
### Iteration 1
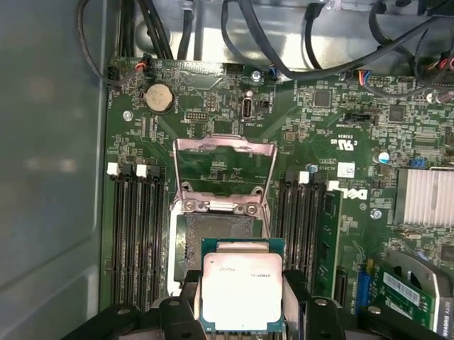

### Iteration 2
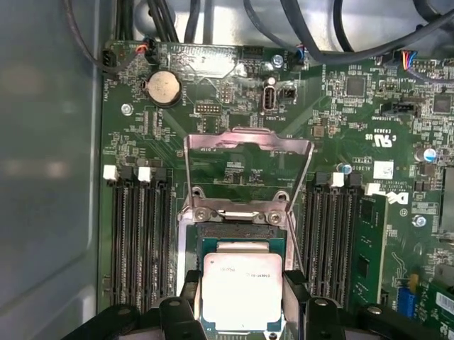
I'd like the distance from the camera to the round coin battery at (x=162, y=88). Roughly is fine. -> Estimated at 0.18 meters.
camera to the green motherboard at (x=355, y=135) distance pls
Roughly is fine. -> About 0.18 meters.
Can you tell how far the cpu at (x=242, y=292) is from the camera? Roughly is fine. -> About 0.15 meters.
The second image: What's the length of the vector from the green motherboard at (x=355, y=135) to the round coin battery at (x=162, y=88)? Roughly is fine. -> 0.13 meters or so.
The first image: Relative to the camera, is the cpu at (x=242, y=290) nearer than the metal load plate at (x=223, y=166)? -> Yes
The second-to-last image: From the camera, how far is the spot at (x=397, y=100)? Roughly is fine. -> Maybe 0.21 meters.
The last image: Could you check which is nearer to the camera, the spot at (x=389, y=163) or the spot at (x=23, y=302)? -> The spot at (x=23, y=302).
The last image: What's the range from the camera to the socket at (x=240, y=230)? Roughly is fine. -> It's 0.16 meters away.
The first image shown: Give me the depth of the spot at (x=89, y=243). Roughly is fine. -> It's 0.20 meters away.
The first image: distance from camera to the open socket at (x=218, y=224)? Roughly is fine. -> 0.21 meters or so.
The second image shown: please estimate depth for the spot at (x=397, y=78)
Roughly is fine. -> Looks like 0.18 meters.
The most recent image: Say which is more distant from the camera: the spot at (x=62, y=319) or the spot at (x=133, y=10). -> The spot at (x=133, y=10), I'd say.
